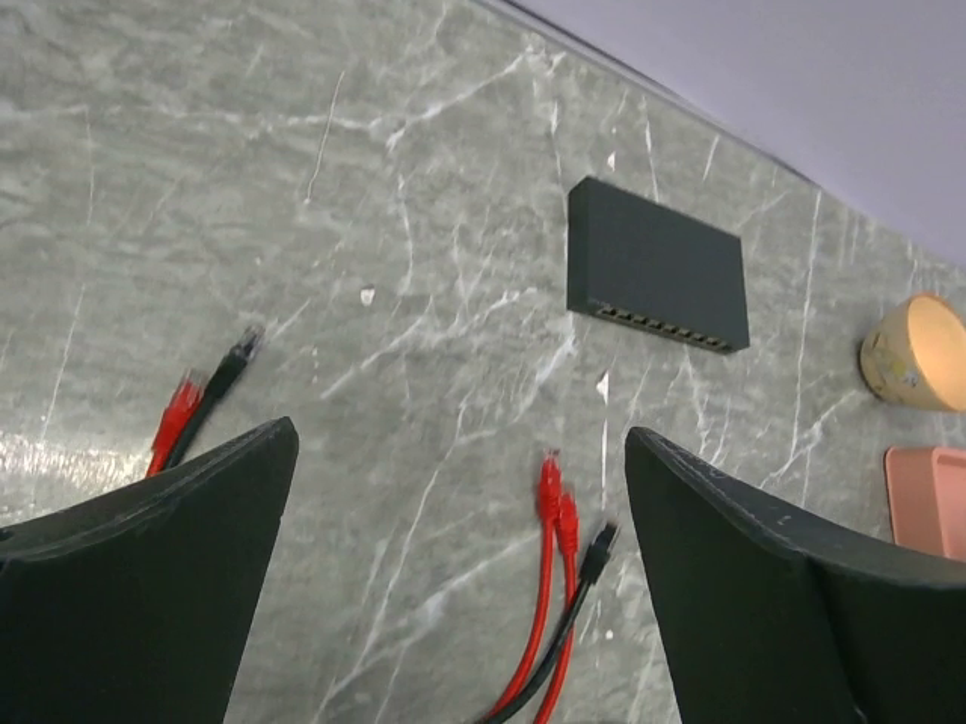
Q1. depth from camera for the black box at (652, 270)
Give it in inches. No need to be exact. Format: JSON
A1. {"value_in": 17}

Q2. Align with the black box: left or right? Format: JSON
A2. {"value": "right"}

